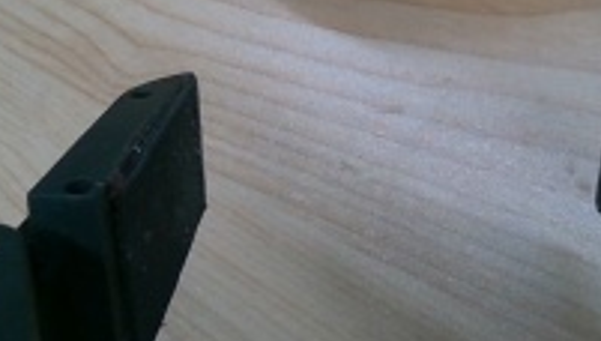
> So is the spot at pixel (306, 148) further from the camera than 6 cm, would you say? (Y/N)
Y.
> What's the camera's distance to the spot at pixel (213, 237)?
13.8 cm.
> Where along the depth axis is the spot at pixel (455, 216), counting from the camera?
12.8 cm.
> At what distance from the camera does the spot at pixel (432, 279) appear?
12.4 cm.
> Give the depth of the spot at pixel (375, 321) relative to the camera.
12.4 cm.
